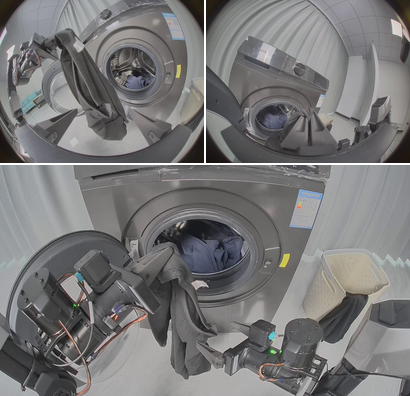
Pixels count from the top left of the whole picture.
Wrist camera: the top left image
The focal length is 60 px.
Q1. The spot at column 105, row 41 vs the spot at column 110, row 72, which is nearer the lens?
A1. The spot at column 105, row 41.

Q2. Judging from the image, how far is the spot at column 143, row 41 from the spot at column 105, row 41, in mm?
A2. 190 mm.

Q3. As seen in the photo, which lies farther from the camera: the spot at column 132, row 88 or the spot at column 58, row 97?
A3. The spot at column 132, row 88.

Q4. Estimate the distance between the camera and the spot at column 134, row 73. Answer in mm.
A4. 526 mm.

